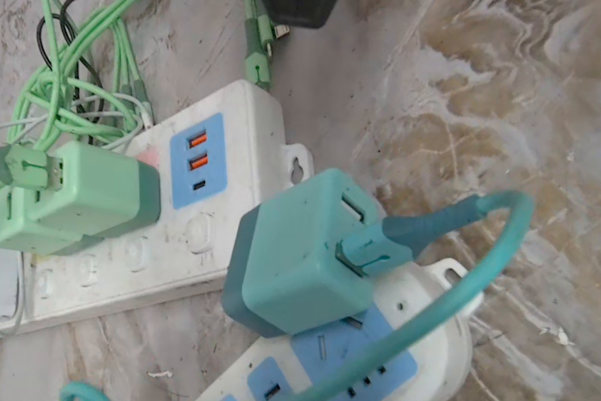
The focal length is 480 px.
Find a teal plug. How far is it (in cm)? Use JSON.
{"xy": [314, 247], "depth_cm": 13.5}
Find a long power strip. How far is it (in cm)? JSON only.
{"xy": [220, 155], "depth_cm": 20.2}
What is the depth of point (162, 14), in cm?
29.1
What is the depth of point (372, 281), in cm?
15.6
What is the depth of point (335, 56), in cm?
20.9
